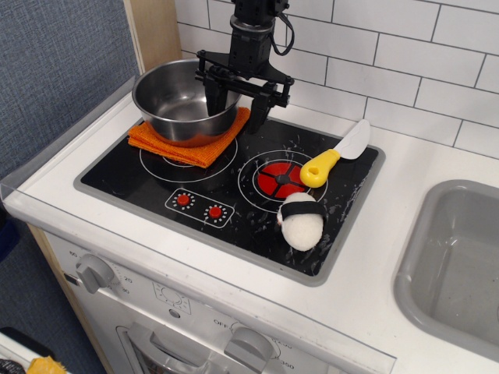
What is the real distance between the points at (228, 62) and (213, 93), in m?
0.04
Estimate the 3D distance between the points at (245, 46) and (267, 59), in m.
0.05
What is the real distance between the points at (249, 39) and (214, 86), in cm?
6.4
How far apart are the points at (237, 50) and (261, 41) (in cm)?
2.4
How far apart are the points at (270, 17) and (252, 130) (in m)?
0.11
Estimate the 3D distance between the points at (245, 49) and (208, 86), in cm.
5.9
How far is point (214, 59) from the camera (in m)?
0.47
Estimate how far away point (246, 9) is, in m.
0.43
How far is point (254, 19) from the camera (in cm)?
42.9
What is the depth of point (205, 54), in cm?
47.7
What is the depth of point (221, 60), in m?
0.47
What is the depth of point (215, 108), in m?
0.50
